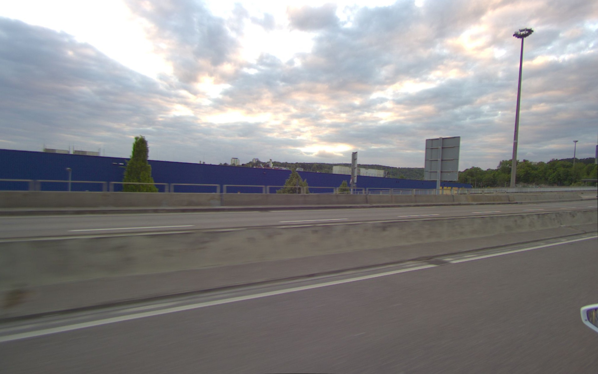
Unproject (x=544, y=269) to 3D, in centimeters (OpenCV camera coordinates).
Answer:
(481, 152, 605)

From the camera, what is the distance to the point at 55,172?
40825 millimetres

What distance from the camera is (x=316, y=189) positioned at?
67.3 metres

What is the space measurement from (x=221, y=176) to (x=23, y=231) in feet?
155

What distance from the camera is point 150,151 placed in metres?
44.2

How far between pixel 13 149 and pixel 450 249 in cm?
5049

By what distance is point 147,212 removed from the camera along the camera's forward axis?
488 inches

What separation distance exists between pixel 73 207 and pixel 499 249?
1435 centimetres

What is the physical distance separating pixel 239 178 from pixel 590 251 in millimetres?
52284

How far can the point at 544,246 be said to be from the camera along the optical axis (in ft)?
27.9

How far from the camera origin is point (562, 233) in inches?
419

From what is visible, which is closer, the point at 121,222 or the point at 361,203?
the point at 121,222

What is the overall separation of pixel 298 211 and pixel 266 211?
5.15 feet

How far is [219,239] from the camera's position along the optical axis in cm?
512

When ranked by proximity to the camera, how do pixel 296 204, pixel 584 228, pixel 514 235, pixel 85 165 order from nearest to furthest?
pixel 514 235 → pixel 584 228 → pixel 296 204 → pixel 85 165

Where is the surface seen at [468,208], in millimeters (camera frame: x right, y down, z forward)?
(11281, 1211, 20736)

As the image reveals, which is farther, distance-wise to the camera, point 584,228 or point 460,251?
point 584,228

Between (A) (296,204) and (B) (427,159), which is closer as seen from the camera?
(A) (296,204)

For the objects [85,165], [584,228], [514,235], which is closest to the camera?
[514,235]

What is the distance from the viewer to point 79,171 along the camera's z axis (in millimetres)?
42357

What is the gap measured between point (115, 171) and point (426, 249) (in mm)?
48331

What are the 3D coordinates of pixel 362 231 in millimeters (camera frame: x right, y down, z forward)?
(1347, 902, 6771)

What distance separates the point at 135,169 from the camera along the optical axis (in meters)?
42.4
